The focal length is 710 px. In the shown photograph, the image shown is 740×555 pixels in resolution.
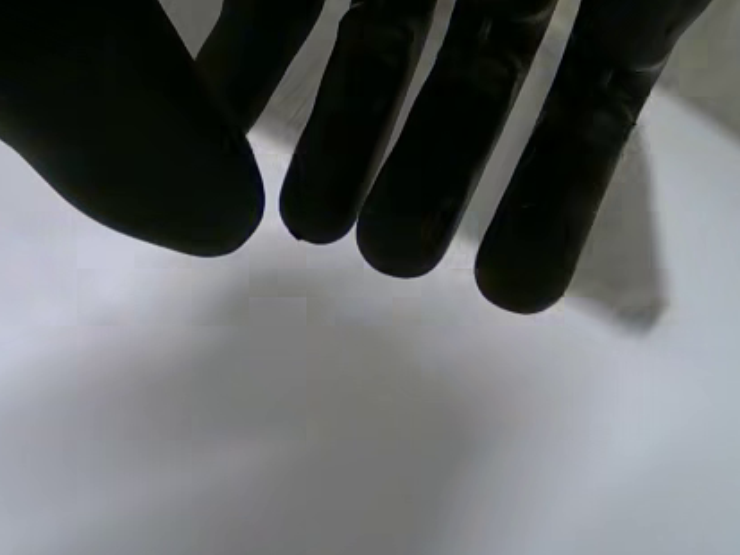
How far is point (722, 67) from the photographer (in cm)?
56.7

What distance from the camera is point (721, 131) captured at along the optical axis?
570 millimetres

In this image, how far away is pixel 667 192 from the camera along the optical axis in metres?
0.40

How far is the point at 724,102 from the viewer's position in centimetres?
57.0

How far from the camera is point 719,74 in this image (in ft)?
1.87

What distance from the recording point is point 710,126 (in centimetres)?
56.9

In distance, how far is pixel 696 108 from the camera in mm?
582

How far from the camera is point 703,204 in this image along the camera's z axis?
0.41 meters
